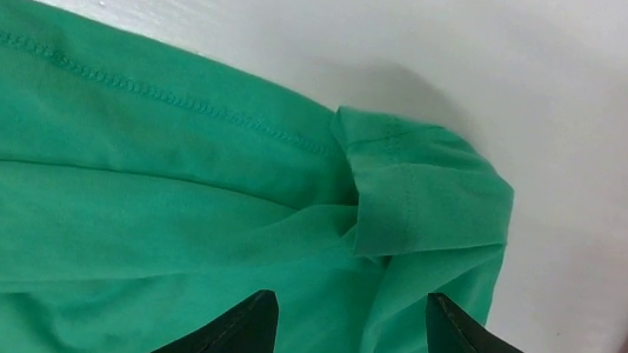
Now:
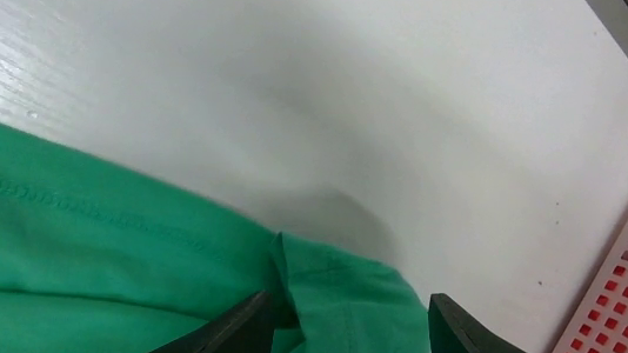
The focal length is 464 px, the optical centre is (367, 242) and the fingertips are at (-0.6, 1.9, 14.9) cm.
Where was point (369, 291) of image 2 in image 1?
[432, 155]
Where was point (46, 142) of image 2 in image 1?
[116, 30]
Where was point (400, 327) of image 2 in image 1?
[468, 191]
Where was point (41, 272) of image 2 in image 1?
[124, 152]
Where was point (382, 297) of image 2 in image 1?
[447, 161]
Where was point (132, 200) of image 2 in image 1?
[196, 83]
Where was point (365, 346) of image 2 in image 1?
[427, 206]
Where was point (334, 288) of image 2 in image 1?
[393, 155]
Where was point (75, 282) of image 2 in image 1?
[153, 162]
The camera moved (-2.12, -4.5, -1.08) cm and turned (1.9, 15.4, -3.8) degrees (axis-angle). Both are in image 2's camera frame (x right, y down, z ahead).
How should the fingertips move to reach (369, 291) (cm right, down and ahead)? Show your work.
In image 1: (432, 155)
Lens distortion: small
With the camera's turn undone = (432, 155) rotated by (-1.9, -15.4, 3.8) degrees = (312, 171)
Shift in y = 171 - 291 = -120 px
Pixels from centre = 171 - 242 = -71 px
Depth = (focal length × move down - pixels from centre × move ahead) / shift = (464 × (-4.5) - (-71) × (-1.08)) / (-120) = (-2088 - 76.68) / (-120) = -2164.68 / (-120) = 18.0 cm
Right of the camera = (x - centre x) × depth / focal length = (369 - 367) × 18.0 / 464 = 0.1 cm
Down from the camera = (y - centre y) × depth / focal length = (291 - 242) × 18.0 / 464 = 1.9 cm
Offset = (right, down, depth) - fingertips = (0.1, 1.9, 18.0) - (-0.6, 1.9, 14.9) = (0.7, 0.0, 3.1) cm
Is that point where the fingertips would close? no
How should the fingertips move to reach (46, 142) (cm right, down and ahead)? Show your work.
In image 1: (116, 30)
Lens distortion: small
With the camera's turn undone = (116, 30) rotated by (-1.9, -15.4, 3.8) degrees = (-52, -17)
Shift in y = -17 - 142 = -159 px
Pixels from centre = -17 - 242 = -259 px
Depth = (focal length × move down - pixels from centre × move ahead) / shift = (464 × (-4.5) - (-259) × (-1.08)) / (-159) = (-2088 - 279.72) / (-159) = -2367.72 / (-159) = 14.9 cm
Right of the camera ≈ -10.5 cm
Down from the camera ≈ -3.3 cm
Offset = (right, down, depth) - fingertips = (-10.5, -3.3, 14.9) - (-0.6, 1.9, 14.9) = (-9.9, -5.2, 0.0) cm
Is that point where the fingertips would close? no
